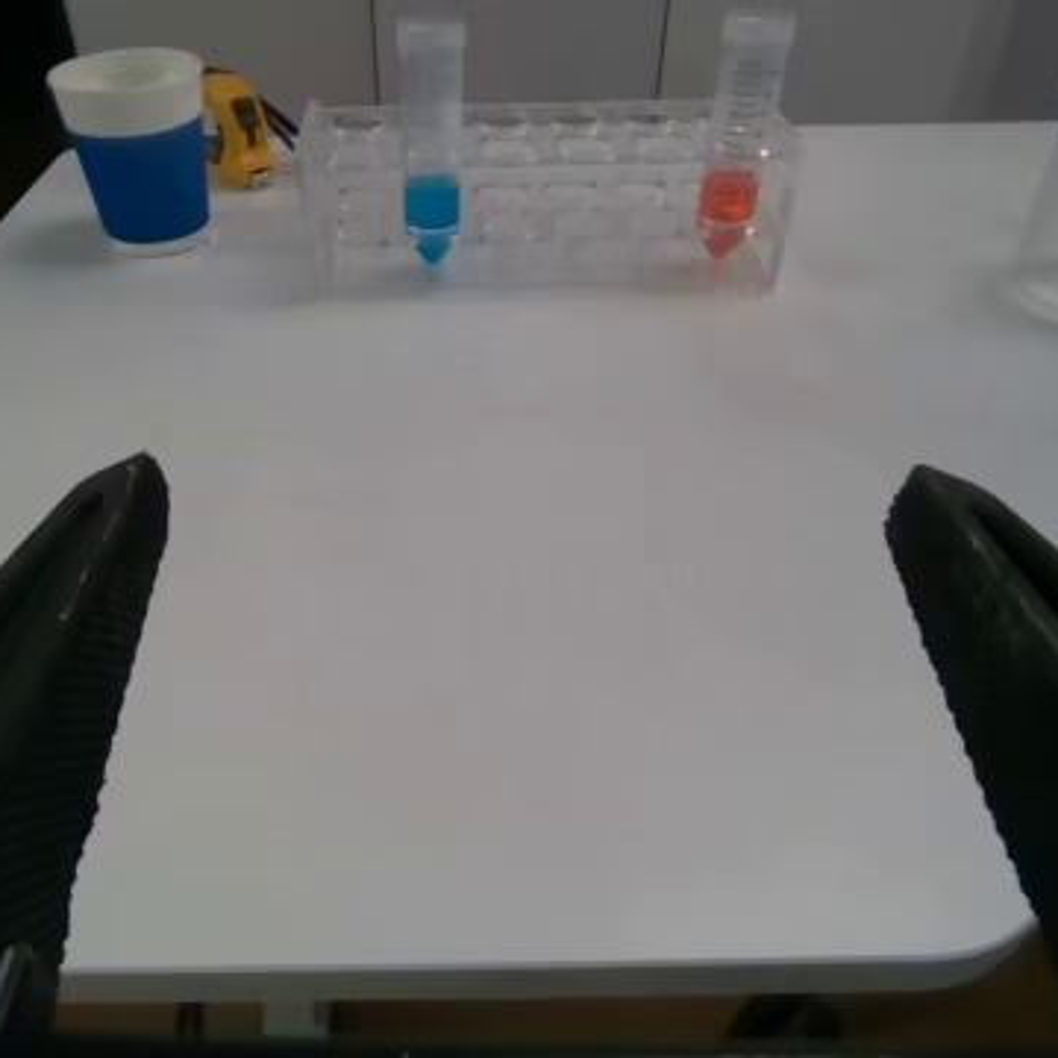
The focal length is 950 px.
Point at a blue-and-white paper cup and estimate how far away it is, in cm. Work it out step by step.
Location: (124, 89)
Endpoints: (78, 154), (204, 148)
Apparent size = √((204 - 78)² + (154 - 148)²) = 126 px
Real size ≈ 6.4 cm
Distance from the camera = focal length × real size / apparent size = 950 × 6.4 / 126 = 48.3 cm
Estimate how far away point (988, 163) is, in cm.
59.4
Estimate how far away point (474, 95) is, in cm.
135.2
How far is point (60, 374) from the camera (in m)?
0.433
